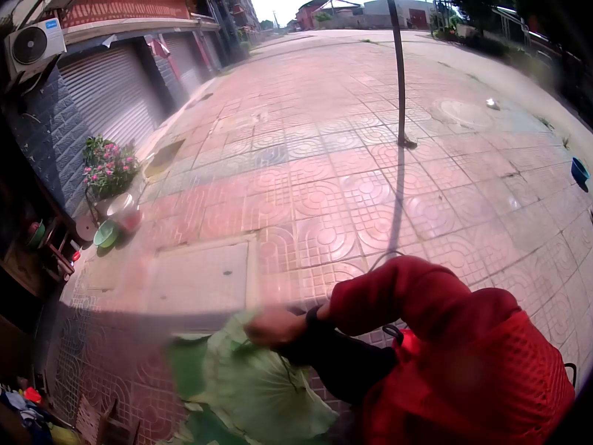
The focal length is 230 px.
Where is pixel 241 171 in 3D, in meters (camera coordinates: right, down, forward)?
(-0.461, -0.431, 1.863)

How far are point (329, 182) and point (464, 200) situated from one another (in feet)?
3.290

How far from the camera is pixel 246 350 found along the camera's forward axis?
821 millimetres

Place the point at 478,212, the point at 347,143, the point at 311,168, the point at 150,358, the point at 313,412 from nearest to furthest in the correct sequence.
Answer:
the point at 313,412, the point at 150,358, the point at 478,212, the point at 311,168, the point at 347,143

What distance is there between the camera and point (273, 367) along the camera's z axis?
71.7cm

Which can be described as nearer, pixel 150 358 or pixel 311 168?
pixel 150 358

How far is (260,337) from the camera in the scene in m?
0.410

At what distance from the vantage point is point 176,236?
1502 mm

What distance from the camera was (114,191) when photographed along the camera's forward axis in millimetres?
1930

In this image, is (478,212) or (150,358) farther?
(478,212)

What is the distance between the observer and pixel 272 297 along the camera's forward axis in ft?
3.371

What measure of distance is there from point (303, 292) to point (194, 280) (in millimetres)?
650

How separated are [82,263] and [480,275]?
324.0cm

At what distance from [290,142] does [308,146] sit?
19.6cm

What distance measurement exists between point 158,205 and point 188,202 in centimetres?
40.6

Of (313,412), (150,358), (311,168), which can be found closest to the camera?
(313,412)

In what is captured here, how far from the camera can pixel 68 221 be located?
1.518 metres

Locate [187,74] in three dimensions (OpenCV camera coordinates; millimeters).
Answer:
(-3130, -4394, 5108)

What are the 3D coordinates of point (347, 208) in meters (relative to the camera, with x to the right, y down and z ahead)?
(0.310, -0.081, 1.358)

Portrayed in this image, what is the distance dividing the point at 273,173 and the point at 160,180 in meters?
1.390

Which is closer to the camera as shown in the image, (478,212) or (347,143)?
(478,212)

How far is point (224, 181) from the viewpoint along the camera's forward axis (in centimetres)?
180.6

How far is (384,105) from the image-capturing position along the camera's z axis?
2.629 m
